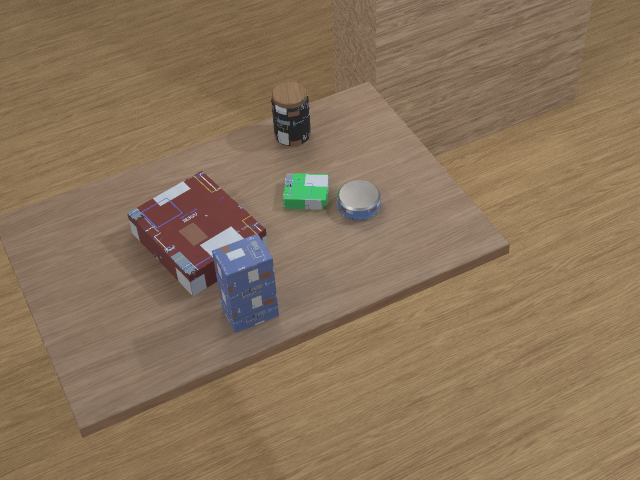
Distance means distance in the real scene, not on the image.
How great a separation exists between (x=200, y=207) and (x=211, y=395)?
91.6cm

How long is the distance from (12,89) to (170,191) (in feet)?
6.14

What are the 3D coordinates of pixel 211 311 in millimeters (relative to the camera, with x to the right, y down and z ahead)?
(-198, 131, 1925)

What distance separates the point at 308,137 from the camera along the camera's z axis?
7.265 ft

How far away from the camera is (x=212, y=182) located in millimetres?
2065

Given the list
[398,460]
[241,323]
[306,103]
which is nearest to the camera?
[241,323]

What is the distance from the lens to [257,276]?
5.934 ft

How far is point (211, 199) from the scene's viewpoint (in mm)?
2034

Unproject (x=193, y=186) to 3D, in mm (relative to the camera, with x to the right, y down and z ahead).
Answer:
(-247, -105, 2060)

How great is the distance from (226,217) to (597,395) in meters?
1.26

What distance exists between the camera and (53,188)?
3353 mm

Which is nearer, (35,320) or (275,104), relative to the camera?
(35,320)

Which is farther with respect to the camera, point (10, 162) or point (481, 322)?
point (10, 162)

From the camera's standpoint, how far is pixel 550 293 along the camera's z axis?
2988mm

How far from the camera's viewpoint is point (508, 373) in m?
2.81

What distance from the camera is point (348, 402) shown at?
2.77 m

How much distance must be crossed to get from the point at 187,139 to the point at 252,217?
5.070 ft
